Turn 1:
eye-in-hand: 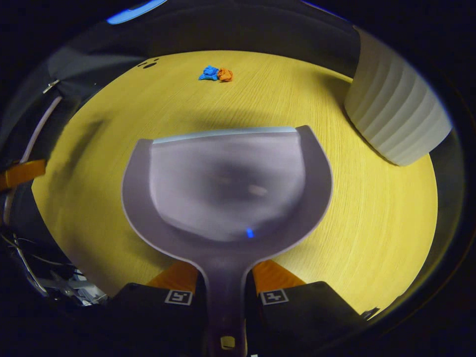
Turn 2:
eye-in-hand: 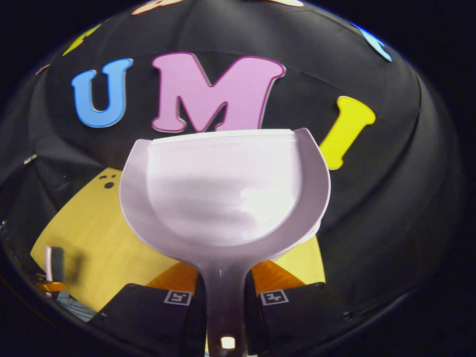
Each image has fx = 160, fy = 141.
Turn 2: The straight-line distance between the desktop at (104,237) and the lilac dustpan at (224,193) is 0.361 meters.
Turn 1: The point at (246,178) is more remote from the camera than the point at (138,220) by 0.050 meters.
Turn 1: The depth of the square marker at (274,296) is 0.061 meters.
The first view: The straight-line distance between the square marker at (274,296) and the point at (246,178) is 0.131 meters.
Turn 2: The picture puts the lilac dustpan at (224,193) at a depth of 0.168 meters.
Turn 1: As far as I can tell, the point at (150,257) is 0.135 meters from the camera.
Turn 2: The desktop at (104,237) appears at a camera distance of 0.263 meters.
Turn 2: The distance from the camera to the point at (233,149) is 0.181 meters.
